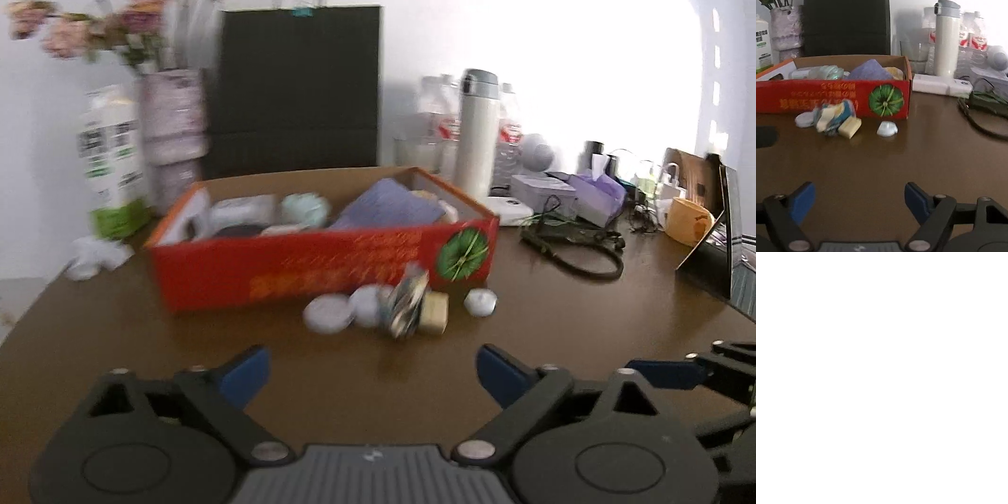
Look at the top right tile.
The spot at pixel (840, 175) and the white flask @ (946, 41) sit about 42 centimeters from each other.
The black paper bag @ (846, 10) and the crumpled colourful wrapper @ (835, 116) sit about 38 centimeters from each other.
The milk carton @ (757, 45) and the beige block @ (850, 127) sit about 48 centimeters from each other.
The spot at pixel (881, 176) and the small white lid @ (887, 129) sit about 9 centimeters from each other.
